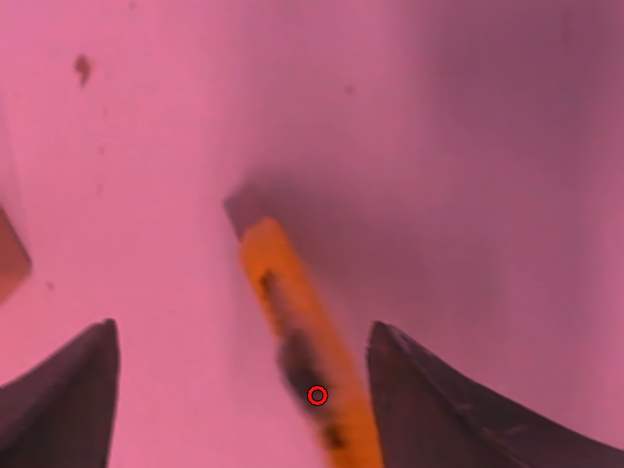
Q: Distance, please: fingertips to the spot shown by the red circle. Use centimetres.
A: Roughly 7 cm.
